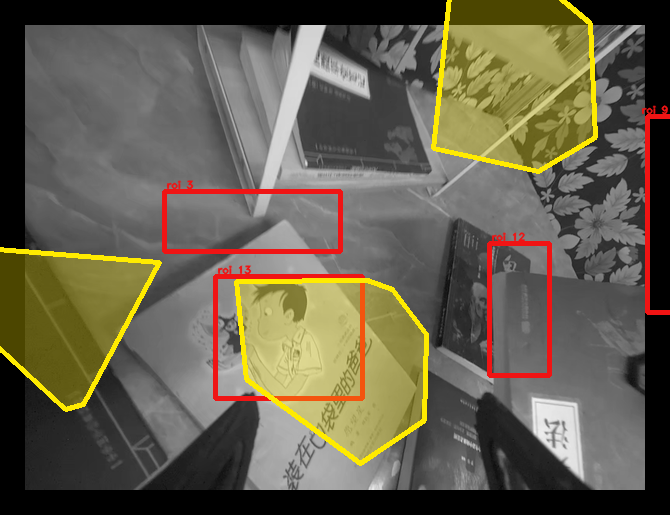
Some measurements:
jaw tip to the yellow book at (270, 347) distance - 15 cm
